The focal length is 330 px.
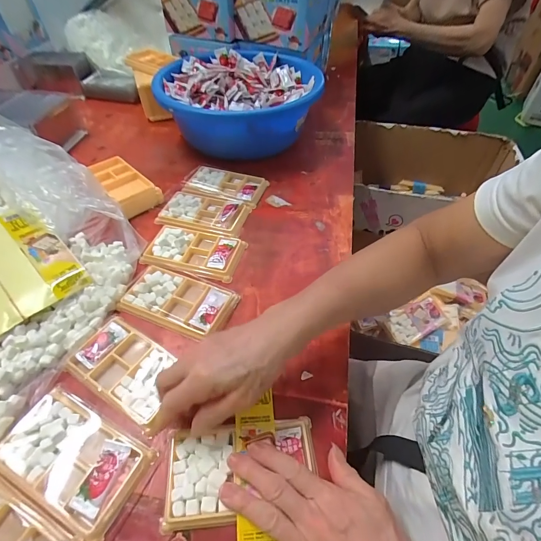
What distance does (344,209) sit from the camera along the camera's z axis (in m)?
0.571

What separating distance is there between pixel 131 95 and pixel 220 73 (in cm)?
28.0

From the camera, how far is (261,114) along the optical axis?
0.547 metres

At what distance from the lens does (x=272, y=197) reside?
58.7 centimetres

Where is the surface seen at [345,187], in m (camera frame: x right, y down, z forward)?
(0.135, -0.150, 0.606)

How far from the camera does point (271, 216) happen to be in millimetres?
556

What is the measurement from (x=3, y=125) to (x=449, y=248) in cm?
70.6

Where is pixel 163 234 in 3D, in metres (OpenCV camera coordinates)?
(-0.160, -0.054, 0.502)

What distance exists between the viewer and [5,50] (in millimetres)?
794

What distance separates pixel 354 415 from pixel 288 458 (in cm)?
19.2

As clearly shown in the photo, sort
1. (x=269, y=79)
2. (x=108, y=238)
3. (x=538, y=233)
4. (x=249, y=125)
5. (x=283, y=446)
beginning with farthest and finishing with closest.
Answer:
(x=269, y=79) > (x=249, y=125) > (x=108, y=238) > (x=283, y=446) > (x=538, y=233)

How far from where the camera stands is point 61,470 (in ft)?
0.999

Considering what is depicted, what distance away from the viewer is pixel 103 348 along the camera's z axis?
382mm

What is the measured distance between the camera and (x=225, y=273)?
1.511 feet

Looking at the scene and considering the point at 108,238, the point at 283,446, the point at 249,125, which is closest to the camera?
the point at 283,446

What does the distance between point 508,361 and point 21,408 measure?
0.436 meters

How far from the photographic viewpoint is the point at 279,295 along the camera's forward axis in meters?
0.452

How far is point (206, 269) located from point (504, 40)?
1.266 meters

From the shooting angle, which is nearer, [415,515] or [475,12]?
[415,515]

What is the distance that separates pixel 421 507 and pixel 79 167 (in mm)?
618

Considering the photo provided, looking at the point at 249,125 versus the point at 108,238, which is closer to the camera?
the point at 108,238

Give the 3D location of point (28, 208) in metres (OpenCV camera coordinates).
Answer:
(-0.325, -0.084, 0.451)

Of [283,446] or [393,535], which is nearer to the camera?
[393,535]
